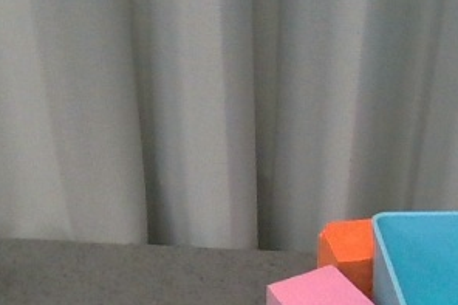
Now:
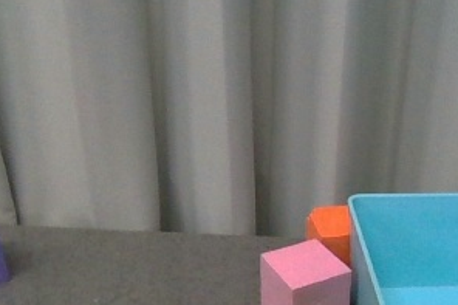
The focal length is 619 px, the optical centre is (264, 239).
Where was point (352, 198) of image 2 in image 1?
[376, 217]
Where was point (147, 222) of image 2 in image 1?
[133, 233]
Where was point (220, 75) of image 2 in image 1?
[217, 65]
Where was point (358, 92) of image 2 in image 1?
[379, 85]
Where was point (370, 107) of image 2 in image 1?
[392, 102]
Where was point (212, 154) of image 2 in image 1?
[208, 157]
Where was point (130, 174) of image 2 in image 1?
[112, 180]
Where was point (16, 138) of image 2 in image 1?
out of view
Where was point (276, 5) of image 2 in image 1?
out of view
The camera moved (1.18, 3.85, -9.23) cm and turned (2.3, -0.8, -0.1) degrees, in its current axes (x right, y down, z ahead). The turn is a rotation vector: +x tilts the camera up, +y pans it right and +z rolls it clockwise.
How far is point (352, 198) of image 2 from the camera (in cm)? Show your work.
In image 1: (376, 217)
Lens distortion: small
Without the rotation = (376, 217) rotated by (-2.3, 0.8, 0.1) degrees = (385, 242)
Parallax in y = 242 − 198 = 44 px
Pixels from centre = 242 − 239 = 3 px
Depth = (focal length × move down − pixels from centre × move ahead) ÷ parallax = (619 × 3.85 − 3 × (-9.23)) ÷ 44 = (2383.15 − (-27.69)) ÷ 44 = 2410.84 ÷ 44 = 54.8 cm
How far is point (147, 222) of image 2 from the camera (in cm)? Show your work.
In image 1: (133, 233)
Lens distortion: small
Without the rotation = (133, 233) rotated by (-2.3, 0.8, 0.1) degrees = (142, 258)
Parallax in y = 258 − 222 = 36 px
Pixels from centre = 258 − 239 = 19 px
Depth = (focal length × move down − pixels from centre × move ahead) ÷ parallax = (619 × 3.85 − 19 × (-9.23)) ÷ 36 = (2383.15 − (-175.37)) ÷ 36 = 2558.52 ÷ 36 = 71.1 cm
